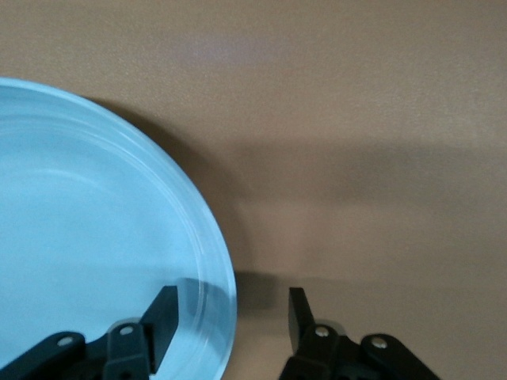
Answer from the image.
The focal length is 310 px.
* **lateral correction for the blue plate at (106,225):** left
